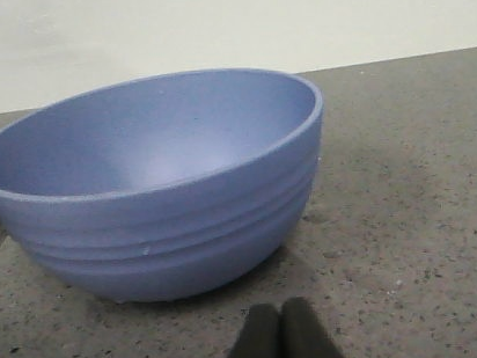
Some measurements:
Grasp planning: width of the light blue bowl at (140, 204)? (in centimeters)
11.9 cm
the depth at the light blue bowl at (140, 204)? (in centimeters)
18.7 cm
